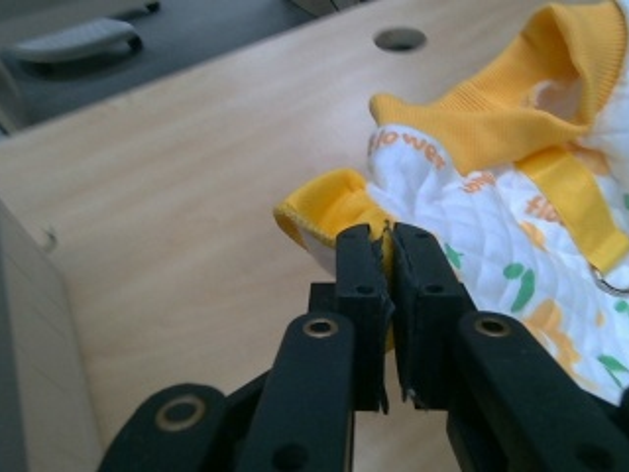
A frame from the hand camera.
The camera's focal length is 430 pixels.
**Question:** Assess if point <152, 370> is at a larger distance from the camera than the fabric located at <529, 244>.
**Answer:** yes

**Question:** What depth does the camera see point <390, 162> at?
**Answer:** 14.3 centimeters, roughly.

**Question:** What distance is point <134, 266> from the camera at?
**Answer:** I'd say 24.0 centimeters.

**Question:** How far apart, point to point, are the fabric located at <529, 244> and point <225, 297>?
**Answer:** The distance is about 14.6 centimeters.

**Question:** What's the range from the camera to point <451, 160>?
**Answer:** About 15.5 centimeters from the camera.

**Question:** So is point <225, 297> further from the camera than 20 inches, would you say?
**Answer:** no

